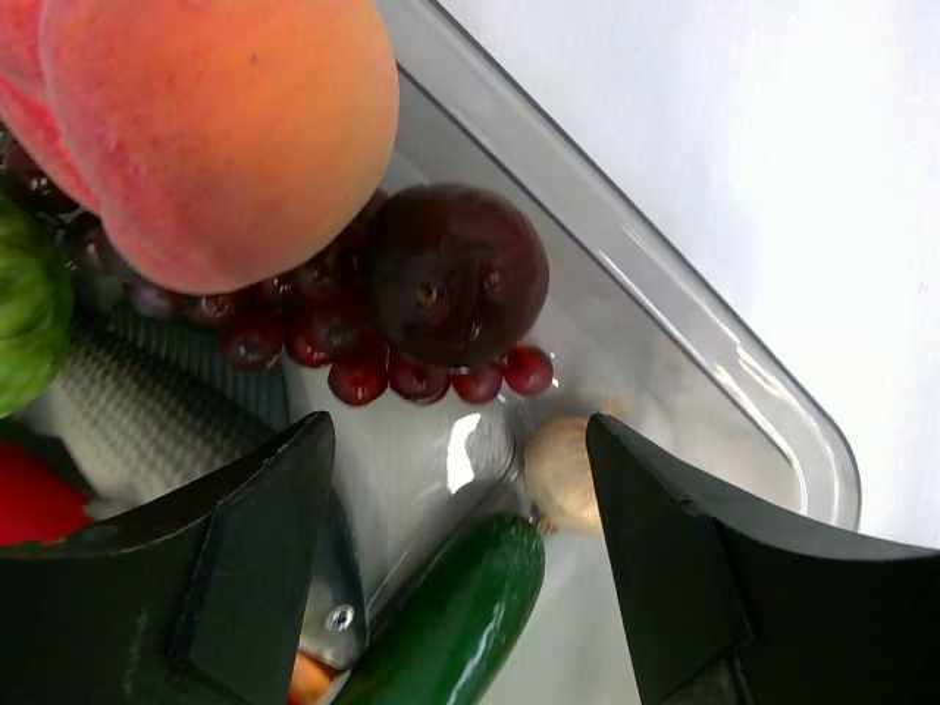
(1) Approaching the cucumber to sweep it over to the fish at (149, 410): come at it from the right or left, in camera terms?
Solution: Right
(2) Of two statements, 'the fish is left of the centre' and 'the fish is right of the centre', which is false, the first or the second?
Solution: The second
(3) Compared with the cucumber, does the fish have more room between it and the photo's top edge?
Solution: No
